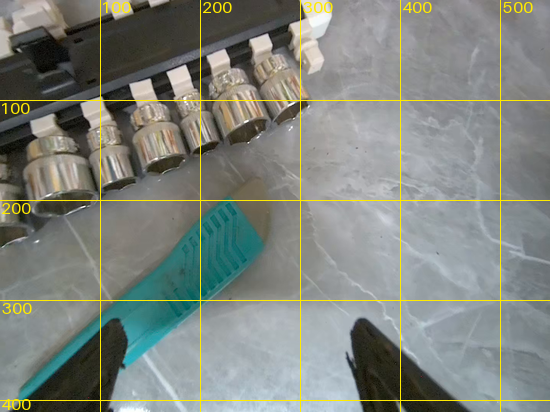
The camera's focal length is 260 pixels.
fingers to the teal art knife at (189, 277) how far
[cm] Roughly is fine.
4cm.
